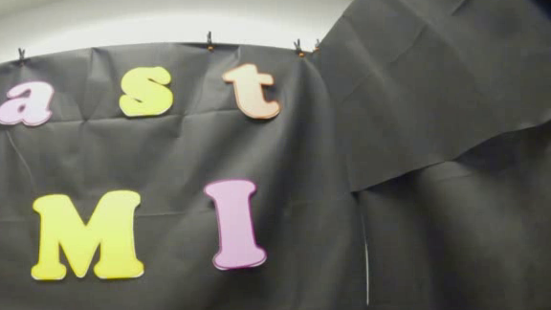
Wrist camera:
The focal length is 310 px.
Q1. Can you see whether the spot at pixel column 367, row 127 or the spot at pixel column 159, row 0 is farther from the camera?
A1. The spot at pixel column 159, row 0.

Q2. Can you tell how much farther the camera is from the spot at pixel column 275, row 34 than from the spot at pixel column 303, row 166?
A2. About 0.361 m.

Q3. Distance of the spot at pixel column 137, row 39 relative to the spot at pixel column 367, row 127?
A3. About 1.002 m.

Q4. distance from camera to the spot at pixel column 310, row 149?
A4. About 1.178 m.

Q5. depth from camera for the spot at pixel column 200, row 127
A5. About 1.068 m.

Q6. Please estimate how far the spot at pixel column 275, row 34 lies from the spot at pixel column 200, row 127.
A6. About 0.809 m.

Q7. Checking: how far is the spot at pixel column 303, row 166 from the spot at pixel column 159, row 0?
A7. About 1.230 m.

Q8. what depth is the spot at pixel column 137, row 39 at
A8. About 1.179 m.

